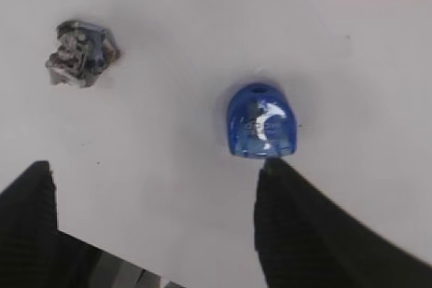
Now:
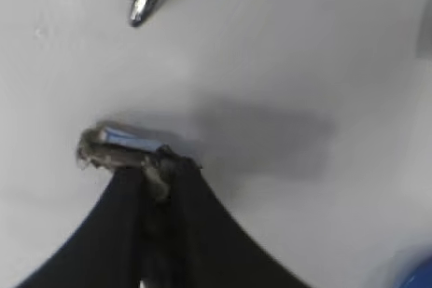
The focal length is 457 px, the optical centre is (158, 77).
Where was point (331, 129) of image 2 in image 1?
[173, 23]
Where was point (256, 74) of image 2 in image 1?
out of view
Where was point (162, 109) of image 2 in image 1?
[95, 23]
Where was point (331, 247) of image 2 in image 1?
[190, 95]
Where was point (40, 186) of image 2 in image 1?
[39, 79]
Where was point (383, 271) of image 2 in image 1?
[219, 106]
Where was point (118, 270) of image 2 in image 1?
on the gripper
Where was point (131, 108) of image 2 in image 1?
[81, 25]
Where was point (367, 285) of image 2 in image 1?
[214, 118]
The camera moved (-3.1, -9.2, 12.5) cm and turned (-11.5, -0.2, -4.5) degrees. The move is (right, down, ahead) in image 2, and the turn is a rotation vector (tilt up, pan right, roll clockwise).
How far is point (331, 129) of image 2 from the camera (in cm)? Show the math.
Same point in image 1: (173, 23)
Lens distortion: small
With the camera's turn undone = (173, 23) rotated by (11.5, 0.2, 4.5) degrees = (183, -72)
Disparity in y = -72 - 129 = -201 px
Pixels from centre = -72 - 77 = -149 px
Depth = (focal length * move down - pixels from centre * move ahead) / disparity = (457 * (-9.2) - (-149) * 12.5) / (-201) = (-4204.4 - (-1862.5)) / (-201) = -2341.9 / (-201) = 11.7 cm
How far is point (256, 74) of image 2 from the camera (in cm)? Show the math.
Same point in image 1: out of view, so can't triangulate
Depth: about 11.3 cm
